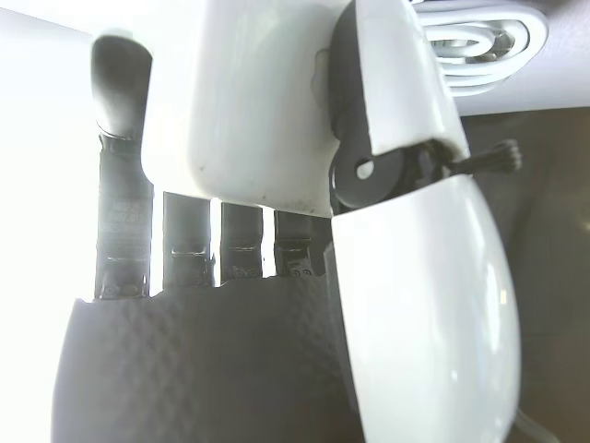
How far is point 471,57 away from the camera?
19.5 centimetres

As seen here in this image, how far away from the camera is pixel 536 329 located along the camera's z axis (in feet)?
1.977

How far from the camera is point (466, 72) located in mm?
200

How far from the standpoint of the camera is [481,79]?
203 millimetres

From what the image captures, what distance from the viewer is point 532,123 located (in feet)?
1.620

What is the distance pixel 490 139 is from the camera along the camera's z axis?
54.3 centimetres
